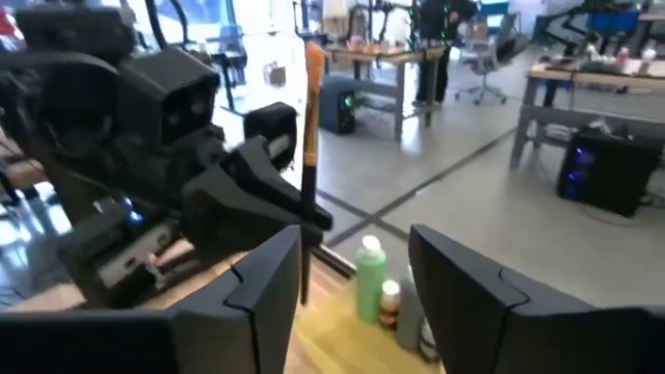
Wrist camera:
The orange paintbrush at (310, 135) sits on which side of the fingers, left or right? left
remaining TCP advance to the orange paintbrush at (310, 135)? roughly 7.0 centimeters
